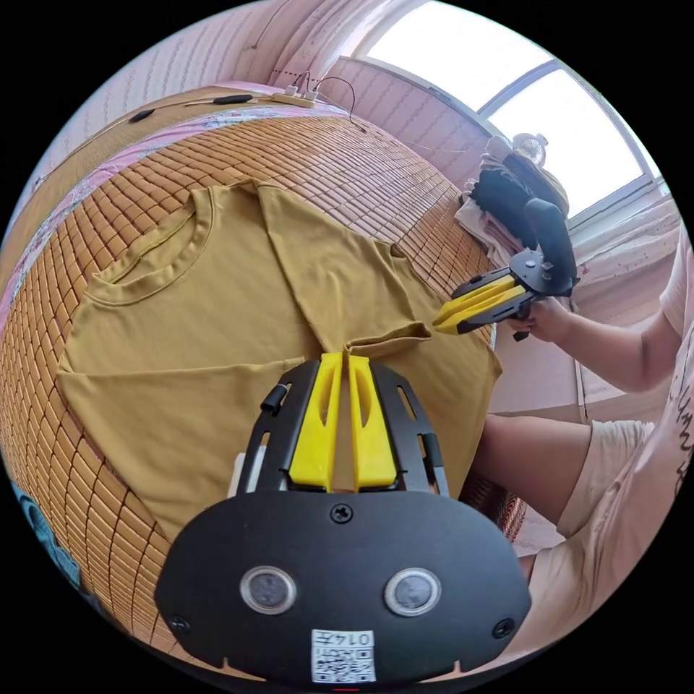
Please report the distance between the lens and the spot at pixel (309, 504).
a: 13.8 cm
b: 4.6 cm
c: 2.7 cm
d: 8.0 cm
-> b
